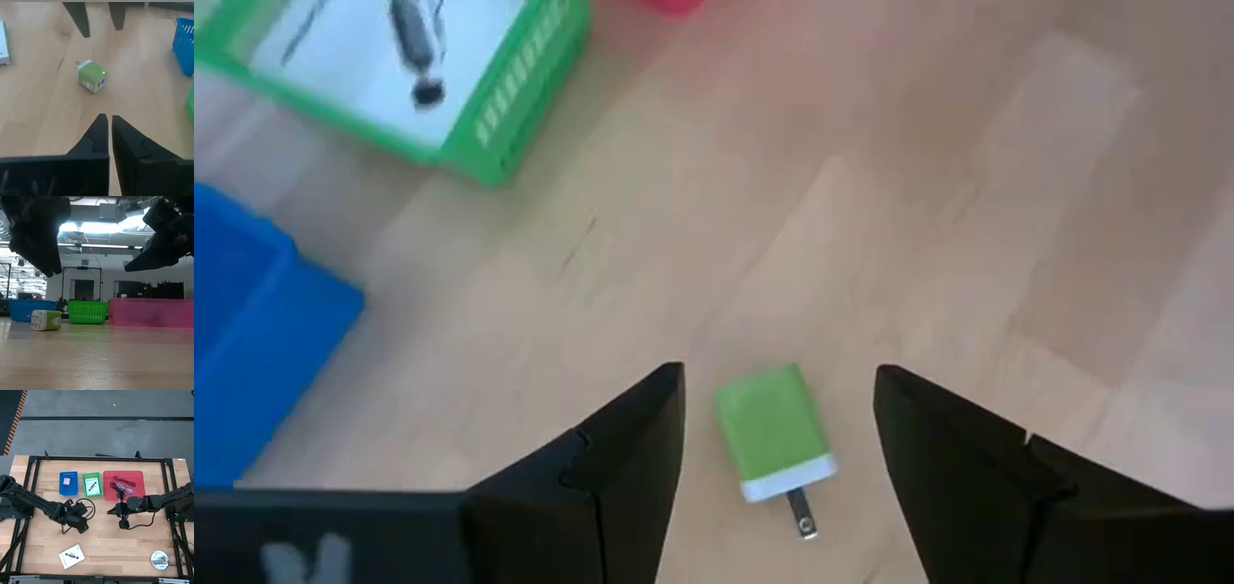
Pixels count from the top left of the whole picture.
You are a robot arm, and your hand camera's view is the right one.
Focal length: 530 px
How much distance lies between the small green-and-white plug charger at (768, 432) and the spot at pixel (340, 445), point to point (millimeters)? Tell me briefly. Around 165 millimetres, point to point.
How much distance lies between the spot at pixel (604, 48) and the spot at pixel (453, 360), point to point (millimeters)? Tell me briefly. Around 152 millimetres, point to point.
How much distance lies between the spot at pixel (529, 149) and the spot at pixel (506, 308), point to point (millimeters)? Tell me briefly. Around 70 millimetres, point to point.
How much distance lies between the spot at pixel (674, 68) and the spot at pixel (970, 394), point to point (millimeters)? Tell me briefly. Around 186 millimetres, point to point.
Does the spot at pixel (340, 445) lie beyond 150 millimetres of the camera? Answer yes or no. Yes.
